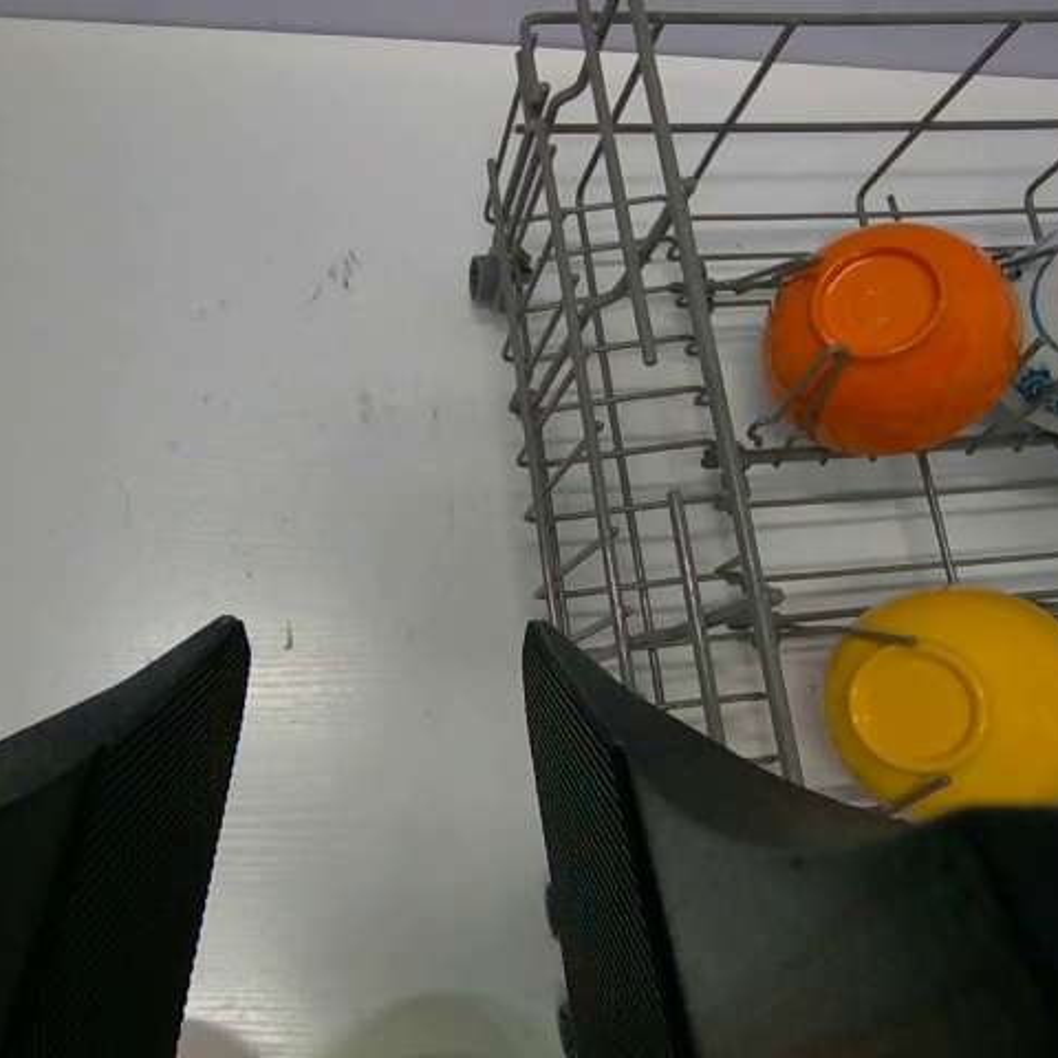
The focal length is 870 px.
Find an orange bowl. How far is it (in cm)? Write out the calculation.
Pixel: (920, 307)
Opposite edges: (820, 260), (966, 425)
Span in pixels = √((966 − 820)² + (425 − 260)²) = 220 px
Physical span ≈ 10.0 cm
Depth = focal length × physical span ÷ span in pixels = 870 × 10.0 ÷ 220 = 39.5 cm
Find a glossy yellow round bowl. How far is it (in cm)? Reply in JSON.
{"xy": [995, 706], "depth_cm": 33.4}
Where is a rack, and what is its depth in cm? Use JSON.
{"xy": [710, 545], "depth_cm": 46.7}
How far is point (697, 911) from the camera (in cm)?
5.8
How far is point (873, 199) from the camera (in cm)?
53.6
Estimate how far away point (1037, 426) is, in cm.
46.0
